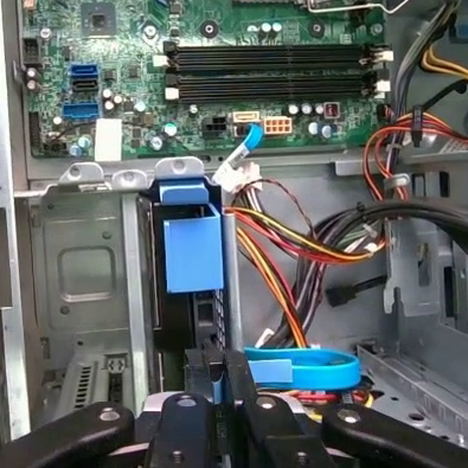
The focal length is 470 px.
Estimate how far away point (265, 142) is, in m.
0.317
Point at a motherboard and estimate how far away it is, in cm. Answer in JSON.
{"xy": [173, 32], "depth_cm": 30.4}
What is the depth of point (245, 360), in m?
0.141
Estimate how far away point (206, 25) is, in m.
0.308
